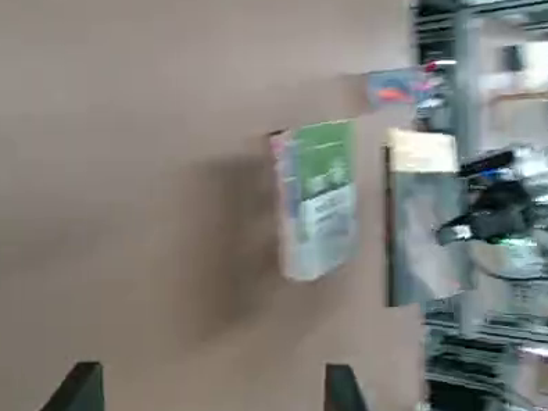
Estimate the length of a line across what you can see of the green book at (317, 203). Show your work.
Physical size ≈ 23.8 cm
Edges: (311, 126), (323, 274)
Size in pixels = √((323 - 311)² + (274 - 126)²) = 148 px
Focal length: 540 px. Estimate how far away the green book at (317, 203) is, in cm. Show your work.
Distance from the camera = focal length · physical size / size in pixels = 540 · 23.8 / 148 = 86.8 cm
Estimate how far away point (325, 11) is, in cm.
93.4
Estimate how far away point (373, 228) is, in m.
1.145
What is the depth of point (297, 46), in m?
0.863
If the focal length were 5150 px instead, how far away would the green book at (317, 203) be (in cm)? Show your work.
Distance from the camera = focal length · physical size / size in pixels = 5150 · 23.8 / 148 = 828.2 cm
